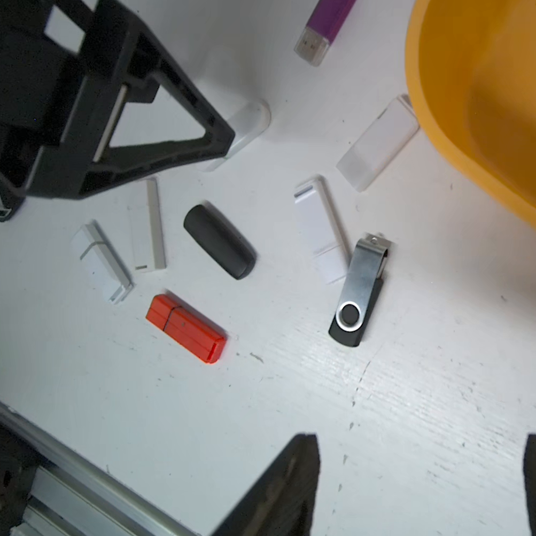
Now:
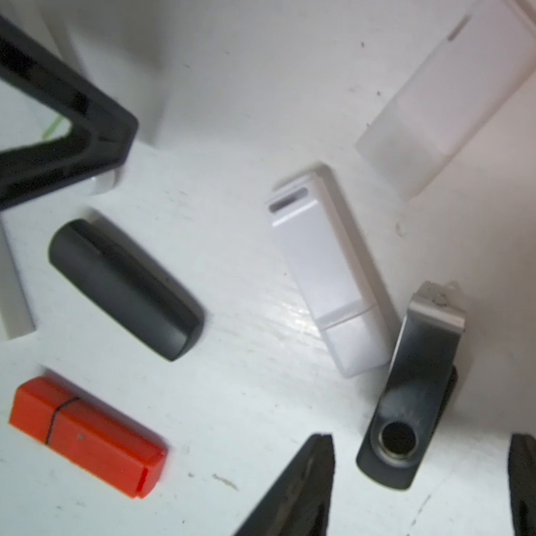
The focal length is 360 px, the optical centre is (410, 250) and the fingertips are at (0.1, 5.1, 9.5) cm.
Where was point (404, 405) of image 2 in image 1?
[352, 294]
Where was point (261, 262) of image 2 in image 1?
[287, 227]
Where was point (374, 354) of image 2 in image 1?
[339, 270]
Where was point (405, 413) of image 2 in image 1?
[353, 299]
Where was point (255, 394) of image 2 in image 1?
[278, 302]
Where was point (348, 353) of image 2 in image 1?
[326, 270]
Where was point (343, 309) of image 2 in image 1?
[326, 245]
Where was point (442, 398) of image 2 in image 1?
[373, 290]
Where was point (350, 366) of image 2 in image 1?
[327, 277]
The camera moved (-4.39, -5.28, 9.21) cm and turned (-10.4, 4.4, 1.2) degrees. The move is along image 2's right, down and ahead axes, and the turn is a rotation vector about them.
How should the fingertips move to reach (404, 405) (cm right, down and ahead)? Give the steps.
Same point in image 1: (352, 294)
Lens distortion: small
Corrected for the turn = (352, 294) rotated by (10.4, -4.4, -1.2) degrees = (324, 230)
Shift in y = 230 - 405 = -175 px
Pixels from centre = 230 - 250 = -20 px
Depth = (focal length × move down - pixels from centre × move ahead) / shift = (360 × (-5.28) - (-20) × 9.21) / (-175) = (-1900.8 - (-184.2)) / (-175) = -1716.6 / (-175) = 9.8 cm
Right of the camera ≈ -0.1 cm
Down from the camera ≈ 4.0 cm
Offset = (right, down, depth) - fingertips = (-0.1, 4.0, 9.8) - (0.1, 5.1, 9.5) = (-0.2, -1.1, 0.3) cm
Between the fingers? maybe
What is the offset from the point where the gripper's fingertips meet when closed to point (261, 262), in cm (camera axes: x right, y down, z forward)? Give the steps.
Same point in image 1: (287, 227)
Lens distortion: small
Corrected for the turn = (287, 227) rotated by (10.4, -4.4, -1.2) degrees = (250, 161)
Shift in y = 161 - 262 = -101 px
Pixels from centre = 161 - 250 = -89 px
Depth = (focal length × move down - pixels from centre × move ahead) / shift = (360 × (-5.28) - (-89) × 9.21) / (-101) = (-1900.8 - (-819.69)) / (-101) = -1081.11 / (-101) = 10.7 cm
Right of the camera = (x - centre x) × depth / focal length = (261 - 410) × 10.7 / 360 = -4.4 cm
Down from the camera = (y - centre y) × depth / focal length = (262 - 250) × 10.7 / 360 = 0.4 cm
Offset = (right, down, depth) - fingertips = (-4.4, 0.4, 10.7) - (0.1, 5.1, 9.5) = (-4.5, -4.7, 1.2) cm
Between the fingers? no
